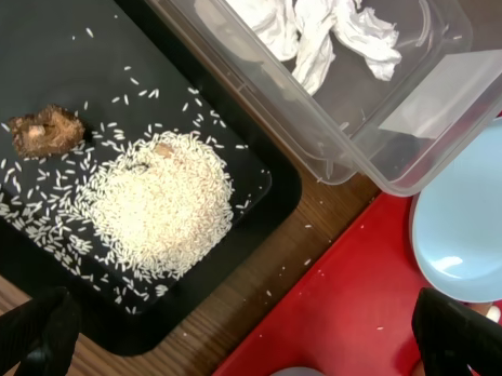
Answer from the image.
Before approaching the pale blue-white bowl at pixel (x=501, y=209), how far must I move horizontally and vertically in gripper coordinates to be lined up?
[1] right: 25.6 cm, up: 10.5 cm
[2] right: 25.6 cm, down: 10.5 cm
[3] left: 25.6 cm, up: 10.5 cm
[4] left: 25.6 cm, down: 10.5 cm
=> 2
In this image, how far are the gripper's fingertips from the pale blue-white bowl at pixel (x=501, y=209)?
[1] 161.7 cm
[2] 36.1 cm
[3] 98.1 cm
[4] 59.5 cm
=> 2
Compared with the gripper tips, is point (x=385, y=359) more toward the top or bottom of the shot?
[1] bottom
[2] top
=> 1
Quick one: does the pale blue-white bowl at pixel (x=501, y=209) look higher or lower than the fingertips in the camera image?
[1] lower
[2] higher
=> 2
